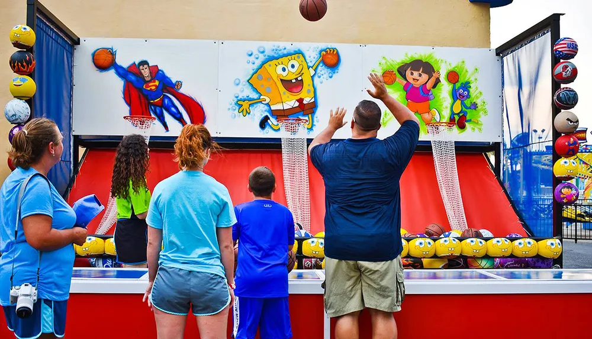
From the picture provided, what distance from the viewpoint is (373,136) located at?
289cm

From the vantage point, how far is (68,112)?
21.4ft

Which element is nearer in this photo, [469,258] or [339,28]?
[469,258]

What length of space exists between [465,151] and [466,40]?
1.83 meters

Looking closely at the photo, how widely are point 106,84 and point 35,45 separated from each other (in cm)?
115

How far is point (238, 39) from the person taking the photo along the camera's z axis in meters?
7.45

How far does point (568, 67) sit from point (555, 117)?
0.58 meters

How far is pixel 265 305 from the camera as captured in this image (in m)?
3.03

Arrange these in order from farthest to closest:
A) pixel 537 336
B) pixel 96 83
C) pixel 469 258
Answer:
pixel 96 83, pixel 469 258, pixel 537 336

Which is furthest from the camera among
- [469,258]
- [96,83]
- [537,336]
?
[96,83]

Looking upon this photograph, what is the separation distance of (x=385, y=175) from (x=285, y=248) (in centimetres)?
82

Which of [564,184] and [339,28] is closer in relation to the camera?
[564,184]

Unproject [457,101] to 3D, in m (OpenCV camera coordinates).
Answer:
(2.33, -0.98, 7.00)

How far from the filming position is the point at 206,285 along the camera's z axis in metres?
2.27

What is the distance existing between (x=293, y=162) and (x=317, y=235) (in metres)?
1.29

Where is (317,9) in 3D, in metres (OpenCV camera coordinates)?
(0.24, -1.80, 5.45)

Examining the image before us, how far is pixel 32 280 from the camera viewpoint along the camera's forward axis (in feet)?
7.23

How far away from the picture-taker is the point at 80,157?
761 cm

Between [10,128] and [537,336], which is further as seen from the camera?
[10,128]

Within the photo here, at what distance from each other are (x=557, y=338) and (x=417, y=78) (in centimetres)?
434

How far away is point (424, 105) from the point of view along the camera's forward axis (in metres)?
6.96

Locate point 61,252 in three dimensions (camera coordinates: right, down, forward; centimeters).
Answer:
(-111, 40, 231)

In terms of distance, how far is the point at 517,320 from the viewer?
11.1 feet
